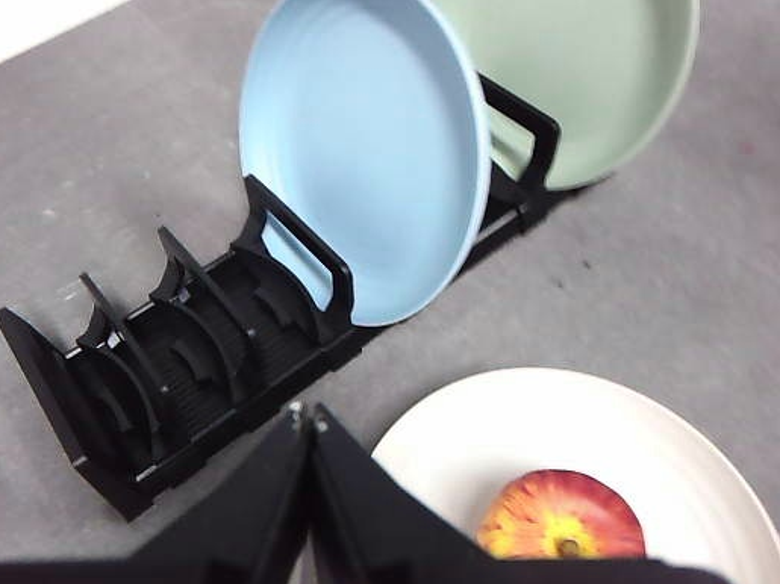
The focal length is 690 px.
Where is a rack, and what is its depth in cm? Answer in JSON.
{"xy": [140, 401], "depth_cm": 40.8}
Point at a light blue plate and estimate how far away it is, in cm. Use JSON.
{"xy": [365, 129], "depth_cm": 40.0}
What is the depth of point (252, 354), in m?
0.389
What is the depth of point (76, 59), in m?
0.663
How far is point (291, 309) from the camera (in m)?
0.435
